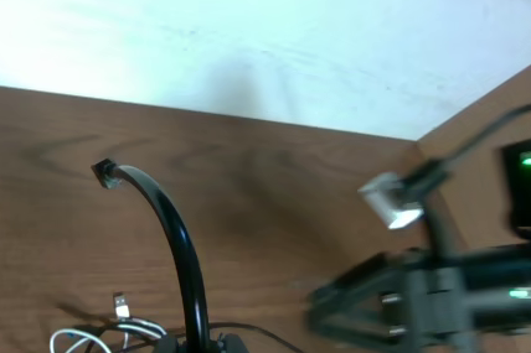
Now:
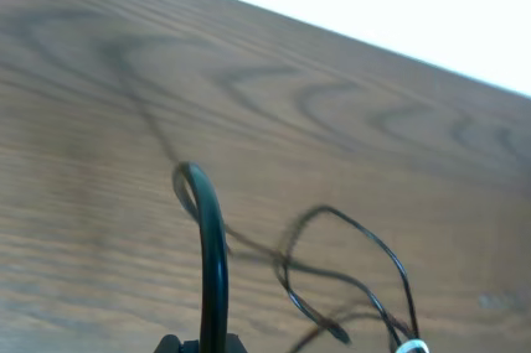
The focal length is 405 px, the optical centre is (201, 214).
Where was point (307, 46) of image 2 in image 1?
[105, 117]
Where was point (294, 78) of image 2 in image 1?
[97, 143]
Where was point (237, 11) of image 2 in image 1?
[39, 100]
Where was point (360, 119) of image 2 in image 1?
[161, 164]
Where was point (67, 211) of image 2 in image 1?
out of view
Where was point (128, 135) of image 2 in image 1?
out of view
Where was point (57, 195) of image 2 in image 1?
out of view
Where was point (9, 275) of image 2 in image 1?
out of view
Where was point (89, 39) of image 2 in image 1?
out of view
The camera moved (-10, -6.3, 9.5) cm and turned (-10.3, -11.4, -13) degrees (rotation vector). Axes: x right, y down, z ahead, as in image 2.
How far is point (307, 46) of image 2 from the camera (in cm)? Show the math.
Match in image 1: (105, 117)
Lens distortion: small
With the camera's turn undone = (105, 117) rotated by (10.3, 11.4, 13) degrees = (217, 28)
Parallax in x = 217 - 307 = -90 px
Pixels from centre = 217 - 201 = 16 px
Depth = (focal length * move right - pixels from centre * move ahead) / parallax = (405 * (-10) - 16 * 9.5) / (-90) = (-4050 - 152) / (-90) = -4202 / (-90) = 46.7 cm
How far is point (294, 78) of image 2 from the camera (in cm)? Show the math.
Match in image 1: (97, 143)
Lens distortion: small
With the camera's turn undone = (97, 143) rotated by (10.3, 11.4, 13) degrees = (203, 55)
Parallax in x = 203 - 294 = -91 px
Pixels from centre = 203 - 201 = 2 px
Depth = (focal length * move right - pixels from centre * move ahead) / parallax = (405 * (-10) - 2 * 9.5) / (-91) = (-4050 - 19) / (-91) = -4069 / (-91) = 44.7 cm
